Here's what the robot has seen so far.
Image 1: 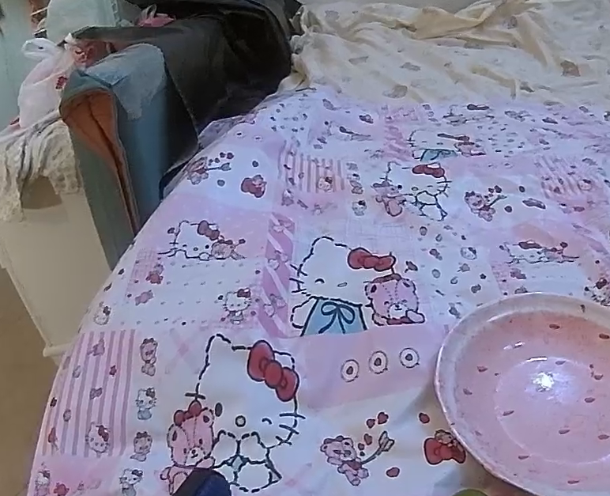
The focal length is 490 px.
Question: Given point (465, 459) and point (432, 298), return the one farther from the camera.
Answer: point (432, 298)

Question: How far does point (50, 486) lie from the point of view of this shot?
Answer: 28.4 cm

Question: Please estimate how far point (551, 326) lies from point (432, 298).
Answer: 10.5 cm

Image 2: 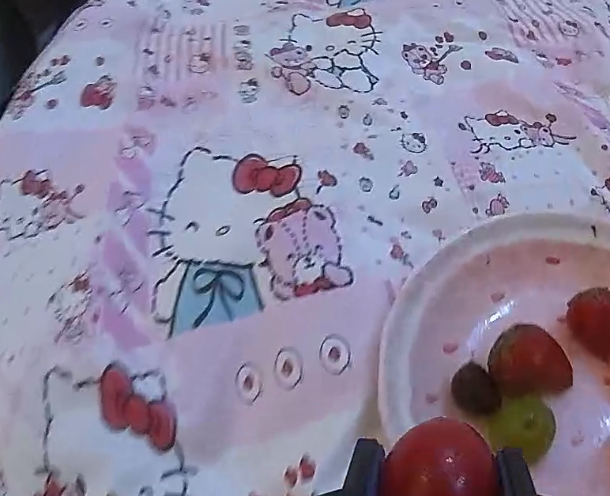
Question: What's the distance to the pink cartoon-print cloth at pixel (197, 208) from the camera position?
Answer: 29.2 cm

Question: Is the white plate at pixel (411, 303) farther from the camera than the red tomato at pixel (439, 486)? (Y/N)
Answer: Y

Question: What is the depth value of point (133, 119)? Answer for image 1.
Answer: 51.0 cm

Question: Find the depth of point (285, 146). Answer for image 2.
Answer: 31.6 cm

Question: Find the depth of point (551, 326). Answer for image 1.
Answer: 36.6 cm

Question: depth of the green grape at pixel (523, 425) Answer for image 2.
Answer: 18.2 cm

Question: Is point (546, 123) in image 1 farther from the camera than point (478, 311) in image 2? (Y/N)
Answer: Y

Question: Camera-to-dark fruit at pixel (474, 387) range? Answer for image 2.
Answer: 20.4 cm

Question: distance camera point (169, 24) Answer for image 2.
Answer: 41.5 cm

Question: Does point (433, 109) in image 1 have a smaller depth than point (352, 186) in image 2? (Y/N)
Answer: N

